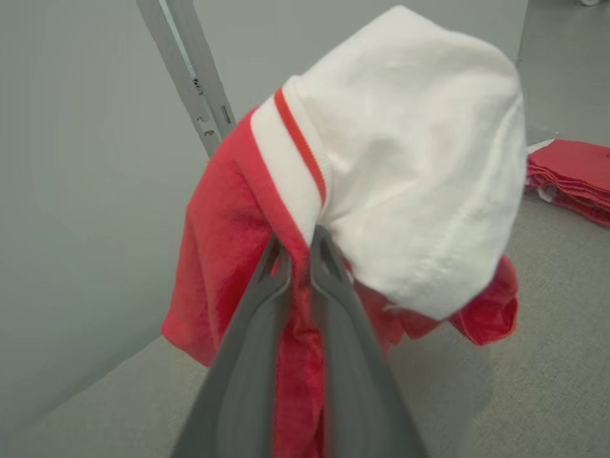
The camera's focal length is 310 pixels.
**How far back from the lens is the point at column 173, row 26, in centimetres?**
It's 45.8 centimetres away.

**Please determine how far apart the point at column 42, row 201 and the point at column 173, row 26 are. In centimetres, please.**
Around 34.2 centimetres.

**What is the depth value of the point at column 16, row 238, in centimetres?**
About 45.2 centimetres.

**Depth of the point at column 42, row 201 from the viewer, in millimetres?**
Looks like 451 millimetres.

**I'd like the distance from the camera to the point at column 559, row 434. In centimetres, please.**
Its depth is about 24.1 centimetres.

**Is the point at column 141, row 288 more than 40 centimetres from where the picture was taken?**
yes

